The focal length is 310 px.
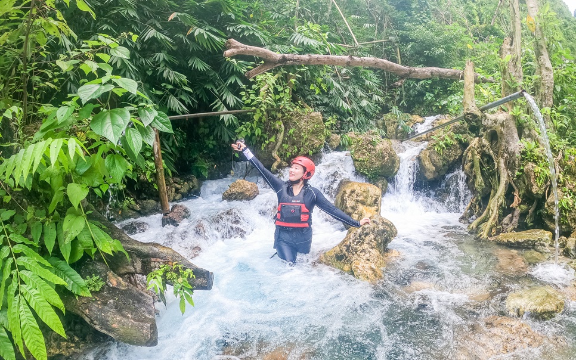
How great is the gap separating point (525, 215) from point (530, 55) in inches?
151

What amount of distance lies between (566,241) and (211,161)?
7719mm

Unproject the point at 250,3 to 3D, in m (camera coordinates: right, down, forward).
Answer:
(-1.04, -4.82, 8.48)

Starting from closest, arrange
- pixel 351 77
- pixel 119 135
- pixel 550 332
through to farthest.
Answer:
pixel 119 135 → pixel 550 332 → pixel 351 77

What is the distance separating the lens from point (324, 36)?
863cm

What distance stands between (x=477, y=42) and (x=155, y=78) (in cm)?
1502

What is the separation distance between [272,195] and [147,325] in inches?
197

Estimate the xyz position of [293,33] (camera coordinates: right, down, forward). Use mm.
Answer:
(159, -4122, 8703)

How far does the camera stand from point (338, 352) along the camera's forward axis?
281 centimetres

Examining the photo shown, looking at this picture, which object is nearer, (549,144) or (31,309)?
(31,309)

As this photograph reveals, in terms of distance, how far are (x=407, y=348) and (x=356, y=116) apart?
886cm

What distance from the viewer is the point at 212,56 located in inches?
301

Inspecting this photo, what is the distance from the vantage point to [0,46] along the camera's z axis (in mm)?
2371

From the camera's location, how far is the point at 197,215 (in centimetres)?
646

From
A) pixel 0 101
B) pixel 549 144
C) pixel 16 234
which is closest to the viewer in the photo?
pixel 16 234

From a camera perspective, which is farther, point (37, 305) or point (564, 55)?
point (564, 55)

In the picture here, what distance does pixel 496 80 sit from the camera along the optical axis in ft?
23.1

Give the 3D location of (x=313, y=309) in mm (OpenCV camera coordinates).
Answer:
(292, 1459, 3492)

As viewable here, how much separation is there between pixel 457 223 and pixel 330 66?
6.36m

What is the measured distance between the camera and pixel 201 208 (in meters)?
6.88

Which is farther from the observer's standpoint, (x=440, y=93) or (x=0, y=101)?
(x=440, y=93)

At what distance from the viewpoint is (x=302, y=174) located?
422 centimetres

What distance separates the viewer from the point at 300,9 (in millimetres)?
11211
